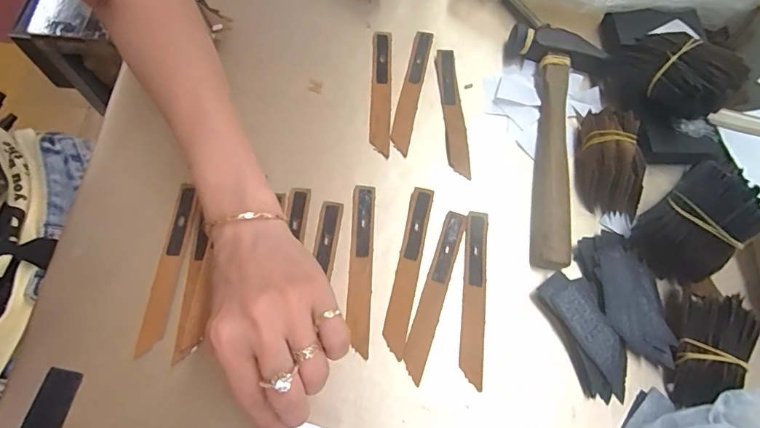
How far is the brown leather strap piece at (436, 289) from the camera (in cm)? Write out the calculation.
Opposite edges: (458, 213), (409, 375)
Physical size ~ 12.2 cm
Size in the image = sqrt((458 - 409)**2 + (375 - 213)**2) = 169 px
Focal length ~ 440 px
Distance from the camera = focal length * physical size / size in the image = 440 * 12.2 / 169 = 31.8 cm
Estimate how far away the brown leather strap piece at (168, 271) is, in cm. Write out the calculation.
Opposite edges: (191, 184), (144, 354)
Physical size ~ 12.7 cm
Size in the image = sqrt((191 - 144)**2 + (354 - 184)**2) = 176 px
Distance from the camera = focal length * physical size / size in the image = 440 * 12.7 / 176 = 31.8 cm
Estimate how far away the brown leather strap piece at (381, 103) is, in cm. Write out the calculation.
Opposite edges: (380, 31), (380, 154)
Physical size ~ 10.6 cm
Size in the image = 154 - 31 = 123 px
Distance from the camera = focal length * physical size / size in the image = 440 * 10.6 / 123 = 37.9 cm
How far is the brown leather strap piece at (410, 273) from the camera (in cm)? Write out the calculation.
Opposite edges: (425, 189), (390, 352)
Physical size ~ 12.3 cm
Size in the image = sqrt((425 - 390)**2 + (352 - 189)**2) = 167 px
Distance from the camera = focal length * physical size / size in the image = 440 * 12.3 / 167 = 32.4 cm
